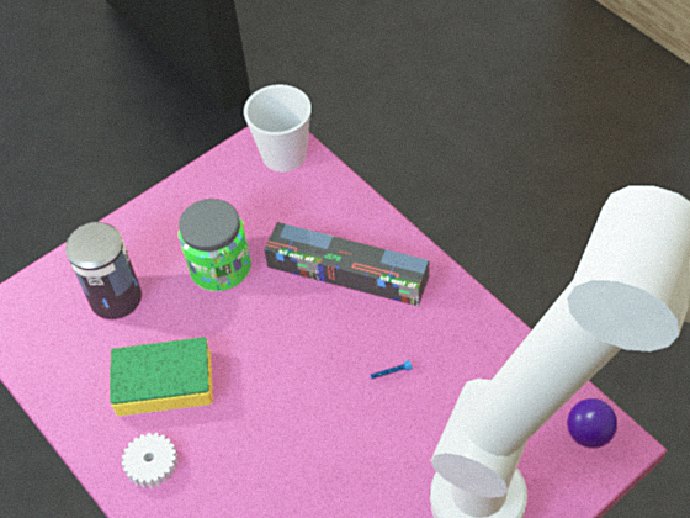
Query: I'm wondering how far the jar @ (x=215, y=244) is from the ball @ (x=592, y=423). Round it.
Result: 0.5 meters
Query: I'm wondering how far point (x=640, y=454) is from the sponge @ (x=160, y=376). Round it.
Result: 0.6 meters
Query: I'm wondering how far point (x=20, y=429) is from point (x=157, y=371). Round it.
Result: 1.2 meters
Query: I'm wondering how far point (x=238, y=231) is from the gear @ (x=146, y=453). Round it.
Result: 0.3 meters
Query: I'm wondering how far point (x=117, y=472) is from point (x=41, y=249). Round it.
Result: 1.5 meters
